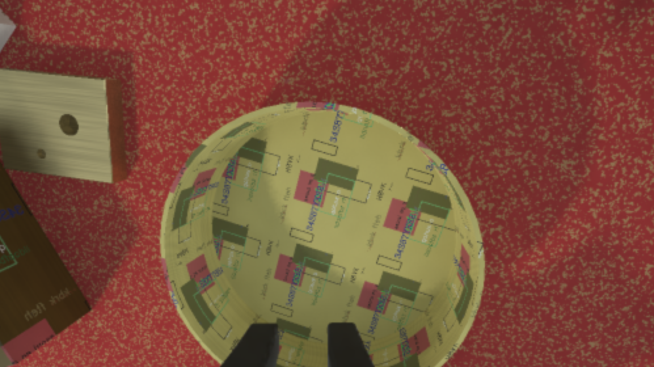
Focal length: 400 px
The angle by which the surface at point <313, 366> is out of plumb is 5°.
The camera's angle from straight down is 16°.
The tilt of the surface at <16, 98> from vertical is 90°.
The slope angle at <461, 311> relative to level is 85°.
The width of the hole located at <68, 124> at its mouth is 12 mm.
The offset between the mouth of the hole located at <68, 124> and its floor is 7 mm.
